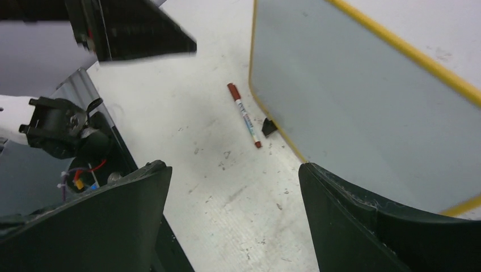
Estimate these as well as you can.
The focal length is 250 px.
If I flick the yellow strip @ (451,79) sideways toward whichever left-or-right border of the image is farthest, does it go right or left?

Left

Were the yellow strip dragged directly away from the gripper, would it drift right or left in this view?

Right

